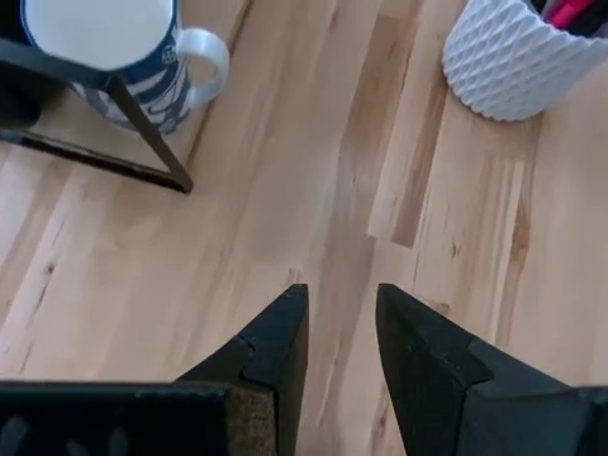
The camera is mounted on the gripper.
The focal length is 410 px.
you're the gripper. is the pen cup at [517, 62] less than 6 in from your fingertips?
nope

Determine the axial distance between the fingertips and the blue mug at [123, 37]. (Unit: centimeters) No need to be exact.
15 cm

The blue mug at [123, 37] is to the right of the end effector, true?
nope

